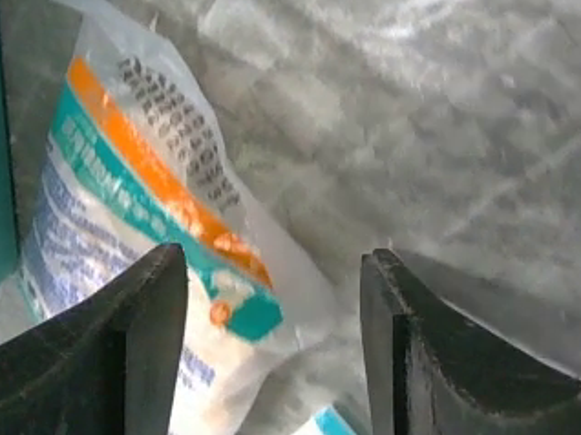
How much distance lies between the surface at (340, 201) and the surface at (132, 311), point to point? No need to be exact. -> About 6 cm.
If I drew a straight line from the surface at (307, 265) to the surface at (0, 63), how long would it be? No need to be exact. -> About 12 cm.
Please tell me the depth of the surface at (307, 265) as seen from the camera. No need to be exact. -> About 17 cm.
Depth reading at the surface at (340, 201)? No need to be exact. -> About 16 cm.
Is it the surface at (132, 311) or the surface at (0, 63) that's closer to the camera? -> The surface at (132, 311).
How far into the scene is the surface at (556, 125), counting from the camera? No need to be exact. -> About 12 cm.
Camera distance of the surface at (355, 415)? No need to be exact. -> About 18 cm.
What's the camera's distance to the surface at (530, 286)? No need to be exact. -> About 14 cm.
